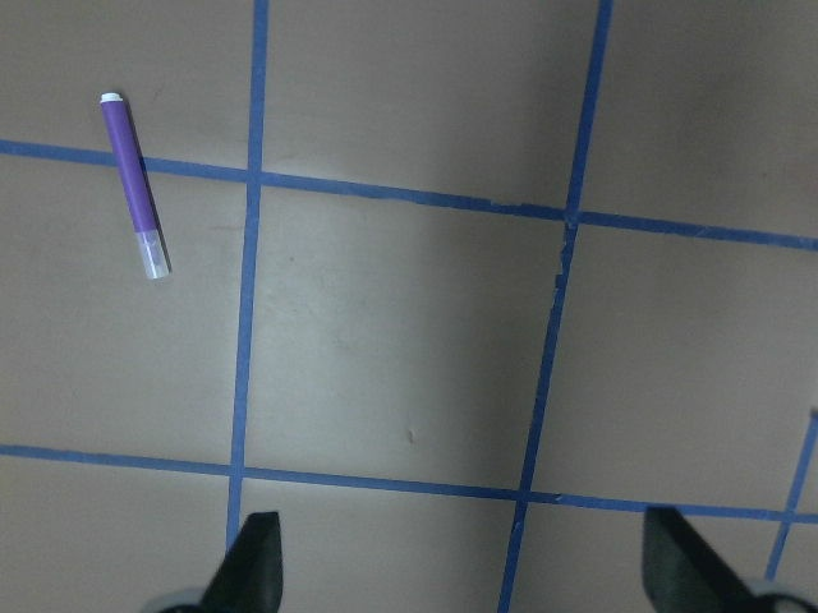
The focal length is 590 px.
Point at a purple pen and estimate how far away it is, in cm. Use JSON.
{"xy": [120, 133], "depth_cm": 41.8}
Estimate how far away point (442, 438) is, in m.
0.494
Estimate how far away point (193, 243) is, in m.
0.447
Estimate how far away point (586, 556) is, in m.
0.526
